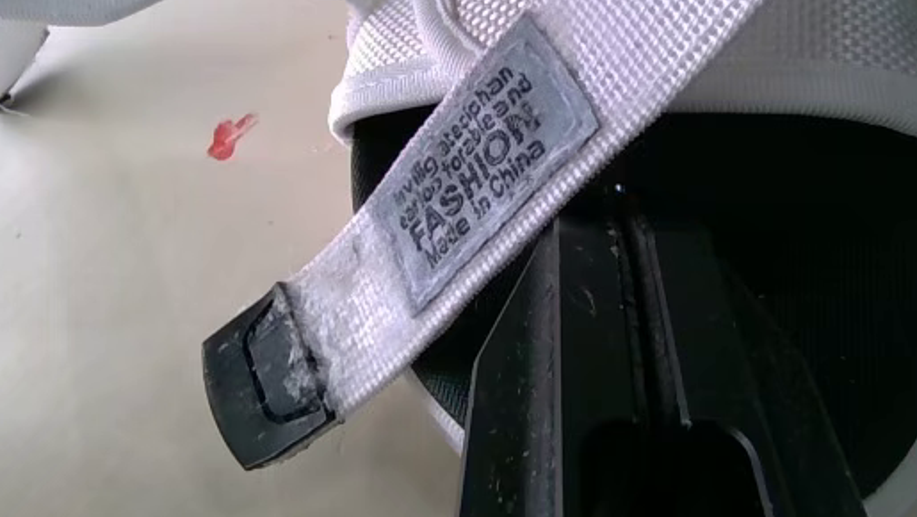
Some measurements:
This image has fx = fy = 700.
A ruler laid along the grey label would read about 0.032 m.
